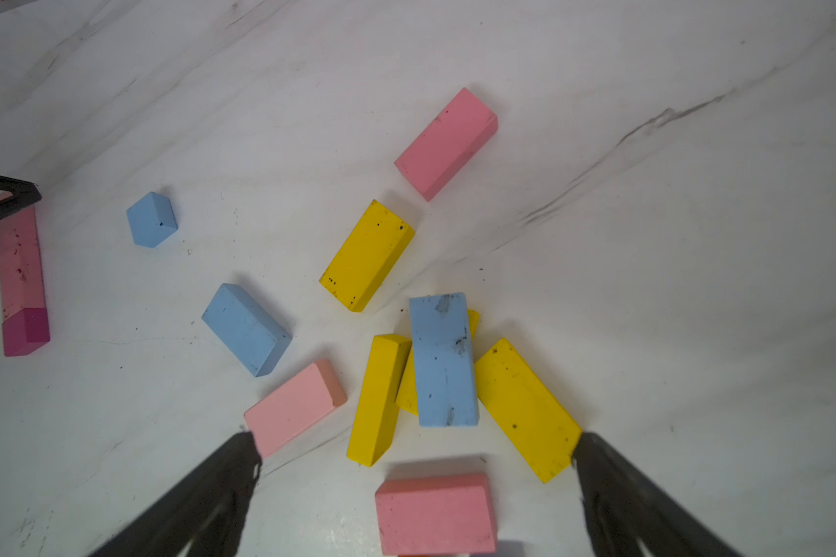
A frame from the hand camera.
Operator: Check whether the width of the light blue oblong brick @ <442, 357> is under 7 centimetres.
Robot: Yes
